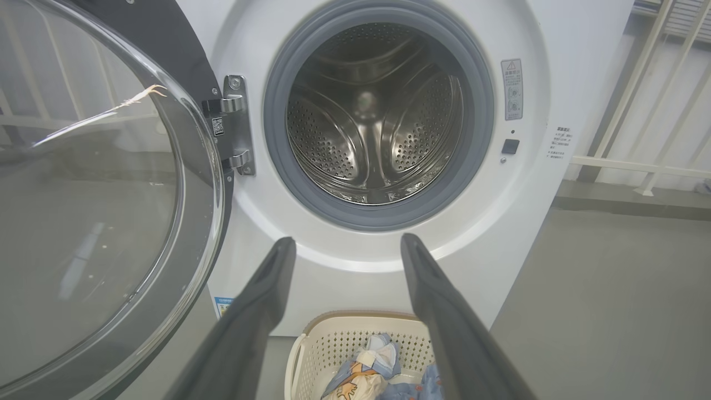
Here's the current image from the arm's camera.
Assess if pixel column 400, row 221 is at a larger distance from the camera than pixel column 149, row 14. True or false?
true
Distance from pixel column 320, row 286 to pixel column 400, row 221 (centimetres)? A rough figure will do.
20cm
Give me the range from the camera to pixel column 320, row 286. Report lengths in centimetres. A rough figure will do.
52cm
How far is pixel column 325, row 376 beyond pixel column 257, row 186 as seen from the camera (centimetres)? A rough figure will do.
10cm
What's farther from the viewpoint: pixel column 439, row 246 or pixel column 652, row 38?
pixel column 652, row 38
If you stretched a string from pixel column 325, row 376 straight to pixel column 257, row 186, how long would it be (centimetres)? A rough figure will do.
39cm
